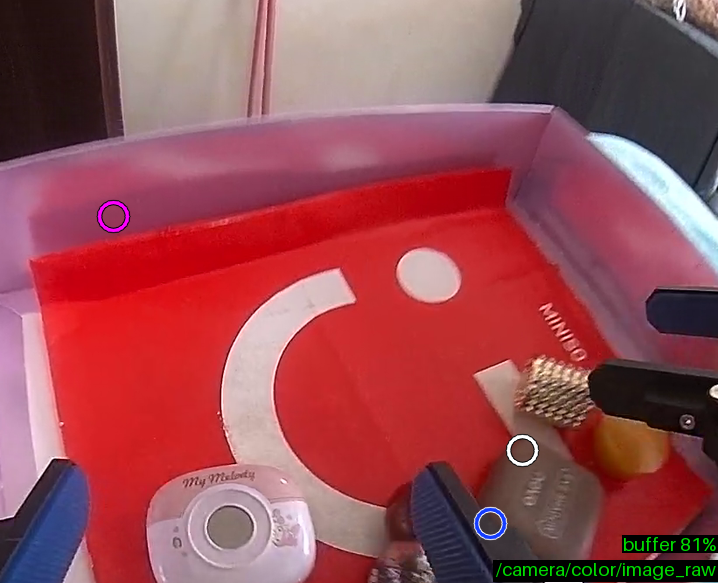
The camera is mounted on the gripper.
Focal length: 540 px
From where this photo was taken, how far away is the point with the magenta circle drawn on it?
About 0.202 meters.
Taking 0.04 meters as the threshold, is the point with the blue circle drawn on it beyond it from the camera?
Yes.
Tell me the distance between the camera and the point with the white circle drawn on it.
About 0.189 meters.
